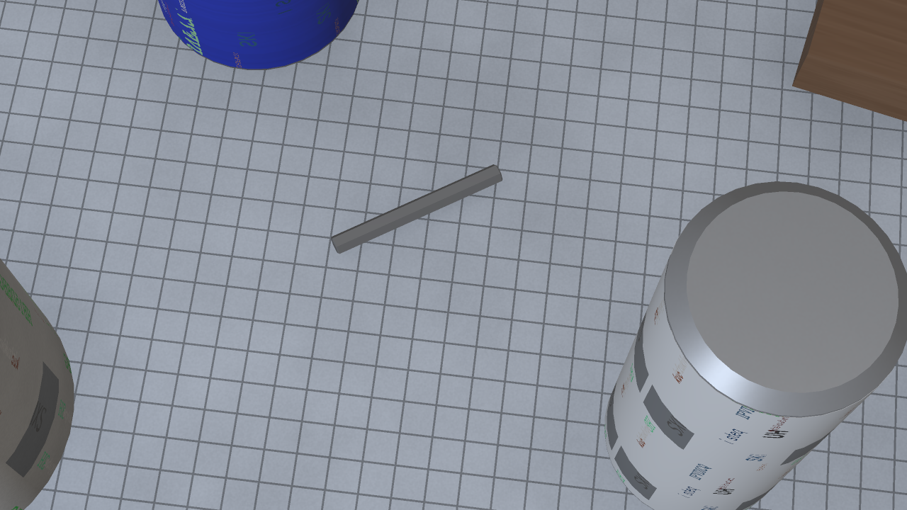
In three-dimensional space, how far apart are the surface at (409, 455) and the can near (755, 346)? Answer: Roughly 15.3 centimetres.
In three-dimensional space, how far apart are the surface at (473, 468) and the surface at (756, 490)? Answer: Roughly 8.6 centimetres.
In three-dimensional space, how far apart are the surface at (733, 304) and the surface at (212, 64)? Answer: Roughly 22.5 centimetres.
